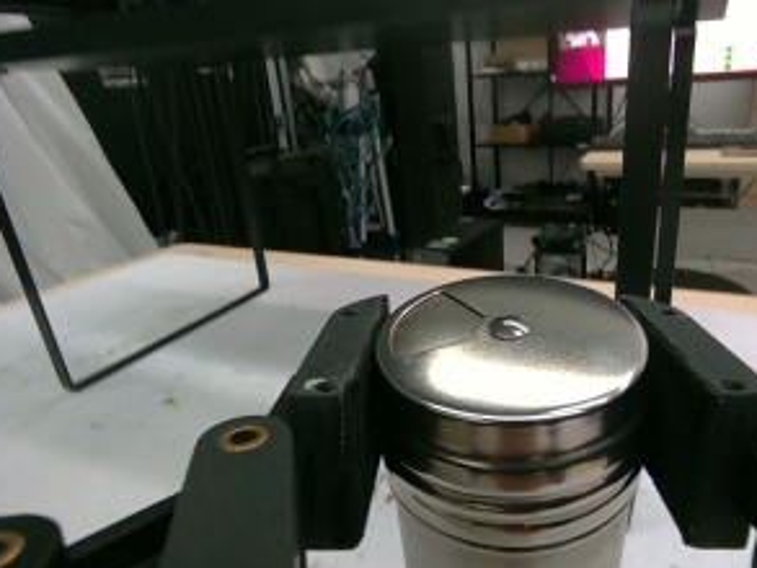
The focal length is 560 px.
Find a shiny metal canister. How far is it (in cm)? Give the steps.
Position in the image: (510, 355)
Endpoints: (386, 447), (631, 447)
Apparent span = 631 − 386 = 245 px
Actual span ≈ 3.5 cm
Depth = focal length × actual span ÷ apparent span = 560 × 3.5 ÷ 245 = 8.0 cm
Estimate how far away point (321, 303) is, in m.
0.50
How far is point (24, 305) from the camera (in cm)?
54.4
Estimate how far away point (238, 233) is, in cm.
162.4
